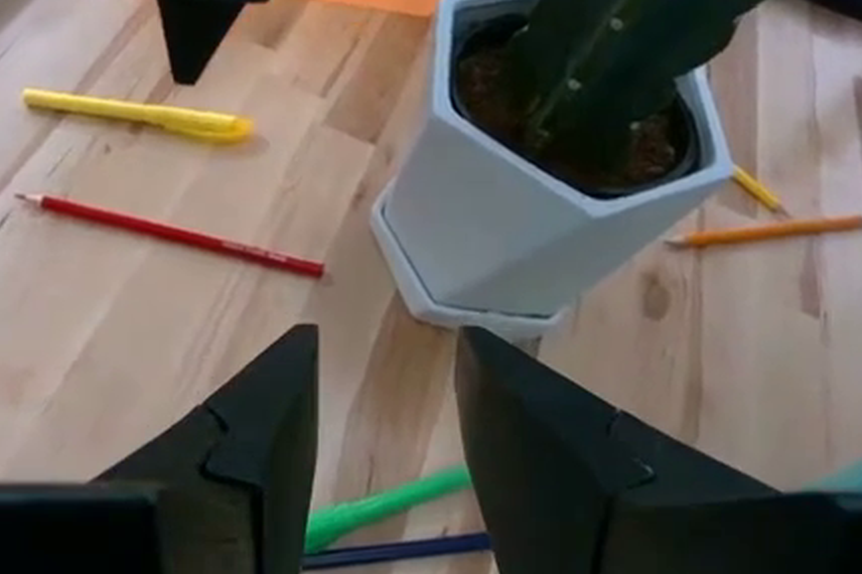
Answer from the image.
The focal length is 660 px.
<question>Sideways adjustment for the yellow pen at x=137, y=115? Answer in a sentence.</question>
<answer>The left-right offset of the yellow pen at x=137, y=115 with respect to the end effector is 13.4 cm left.</answer>
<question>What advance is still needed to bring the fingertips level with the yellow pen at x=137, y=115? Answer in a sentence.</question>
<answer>The fingertips would draw even with the yellow pen at x=137, y=115 after a forward move of 30.2 cm.</answer>
